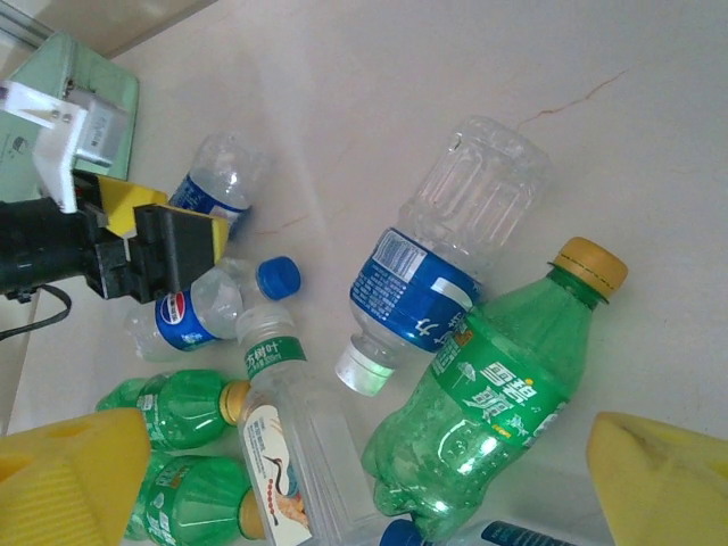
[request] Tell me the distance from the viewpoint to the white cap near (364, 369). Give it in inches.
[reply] roughly 9.7 inches
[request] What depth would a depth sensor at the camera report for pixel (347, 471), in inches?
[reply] roughly 9.8 inches
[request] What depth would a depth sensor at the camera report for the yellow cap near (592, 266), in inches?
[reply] roughly 7.7 inches
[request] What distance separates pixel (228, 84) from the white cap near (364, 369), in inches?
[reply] roughly 14.1 inches
